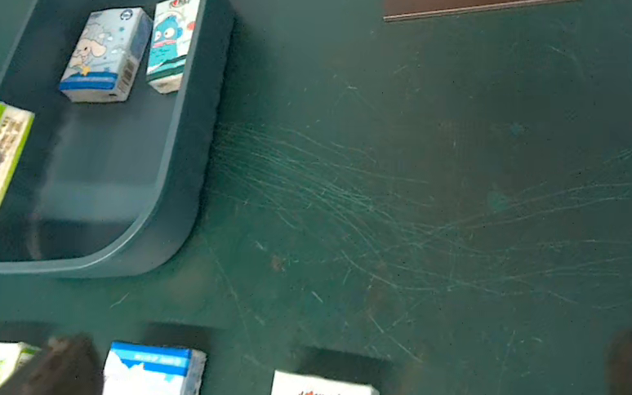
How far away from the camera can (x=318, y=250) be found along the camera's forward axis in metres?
0.366

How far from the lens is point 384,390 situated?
32.8 centimetres

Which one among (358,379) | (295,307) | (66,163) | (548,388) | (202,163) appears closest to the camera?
(548,388)

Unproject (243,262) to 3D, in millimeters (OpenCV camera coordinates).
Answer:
(-47, 35, 380)

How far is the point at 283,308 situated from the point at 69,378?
268mm

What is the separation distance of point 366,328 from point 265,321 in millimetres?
64

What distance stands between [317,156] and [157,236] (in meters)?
0.115

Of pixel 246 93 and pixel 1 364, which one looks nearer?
pixel 1 364

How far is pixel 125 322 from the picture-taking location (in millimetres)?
393

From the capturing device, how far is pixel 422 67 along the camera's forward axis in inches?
15.19

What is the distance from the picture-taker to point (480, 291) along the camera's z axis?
1.076 feet

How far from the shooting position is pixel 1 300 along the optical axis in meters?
0.429

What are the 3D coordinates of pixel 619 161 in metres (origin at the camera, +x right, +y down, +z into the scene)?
(0.182, -0.022, 0.325)

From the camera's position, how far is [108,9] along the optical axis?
19.01 inches

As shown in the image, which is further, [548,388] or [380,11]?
[380,11]

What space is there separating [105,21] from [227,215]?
0.669 ft

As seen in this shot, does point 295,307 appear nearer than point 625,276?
No

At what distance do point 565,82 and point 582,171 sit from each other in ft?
0.192

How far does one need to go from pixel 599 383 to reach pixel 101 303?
0.307m

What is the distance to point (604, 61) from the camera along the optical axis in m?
0.346

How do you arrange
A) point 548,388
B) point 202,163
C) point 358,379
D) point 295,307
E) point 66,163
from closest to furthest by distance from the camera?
point 548,388
point 358,379
point 295,307
point 202,163
point 66,163

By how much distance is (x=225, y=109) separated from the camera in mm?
427

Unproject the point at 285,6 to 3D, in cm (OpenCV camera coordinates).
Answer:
(-2.6, -15.2, 44.6)
